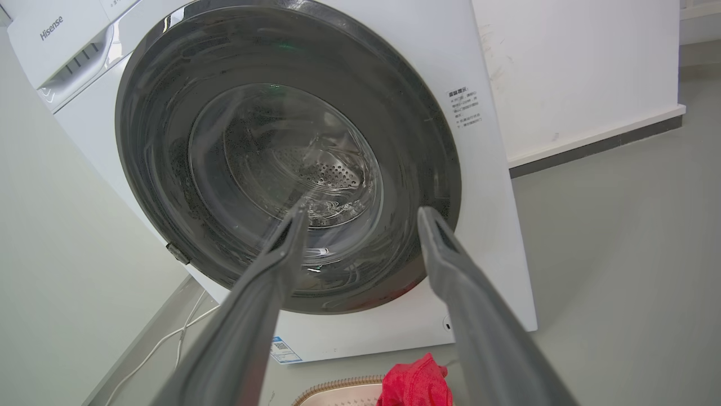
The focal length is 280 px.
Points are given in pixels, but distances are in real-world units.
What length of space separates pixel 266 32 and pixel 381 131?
0.165m

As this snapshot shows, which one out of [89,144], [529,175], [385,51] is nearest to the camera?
[385,51]

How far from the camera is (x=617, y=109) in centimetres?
81.4

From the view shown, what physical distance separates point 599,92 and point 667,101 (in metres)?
0.209

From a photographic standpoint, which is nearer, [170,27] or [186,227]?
[170,27]

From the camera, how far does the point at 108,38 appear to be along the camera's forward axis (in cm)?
38.3

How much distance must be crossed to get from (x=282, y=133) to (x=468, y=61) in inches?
10.73

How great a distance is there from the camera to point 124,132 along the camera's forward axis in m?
0.393

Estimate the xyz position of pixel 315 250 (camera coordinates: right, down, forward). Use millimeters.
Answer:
(-78, 89, 510)

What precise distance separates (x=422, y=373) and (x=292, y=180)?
0.382 m

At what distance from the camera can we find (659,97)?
777 millimetres

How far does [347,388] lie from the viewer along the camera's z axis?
0.498 meters

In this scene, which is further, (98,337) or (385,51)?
(98,337)

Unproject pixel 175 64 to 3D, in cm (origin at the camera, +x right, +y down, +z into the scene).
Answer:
(-22.4, -16.8, 33.8)

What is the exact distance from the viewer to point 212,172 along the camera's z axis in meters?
0.458

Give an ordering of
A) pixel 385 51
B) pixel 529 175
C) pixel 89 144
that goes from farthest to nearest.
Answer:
pixel 529 175
pixel 89 144
pixel 385 51

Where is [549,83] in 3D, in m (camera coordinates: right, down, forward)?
(0.565, -0.348, 0.806)

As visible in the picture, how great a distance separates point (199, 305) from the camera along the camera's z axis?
3.942 ft

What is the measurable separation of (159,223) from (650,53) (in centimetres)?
126.1

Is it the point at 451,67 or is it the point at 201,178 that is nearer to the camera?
the point at 451,67

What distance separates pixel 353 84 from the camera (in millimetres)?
309

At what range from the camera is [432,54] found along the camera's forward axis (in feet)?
1.021
